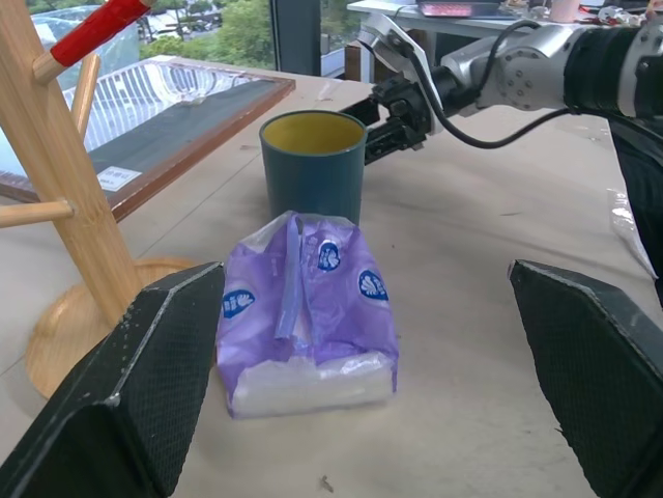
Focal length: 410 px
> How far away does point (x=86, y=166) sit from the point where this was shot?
205 millimeters.
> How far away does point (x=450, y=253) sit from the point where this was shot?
336 millimeters.
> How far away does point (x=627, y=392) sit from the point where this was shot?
62 millimeters.
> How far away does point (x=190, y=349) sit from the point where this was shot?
78 millimeters.
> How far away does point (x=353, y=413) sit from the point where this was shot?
230 millimeters.
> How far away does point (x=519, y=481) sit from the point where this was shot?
201 millimeters.
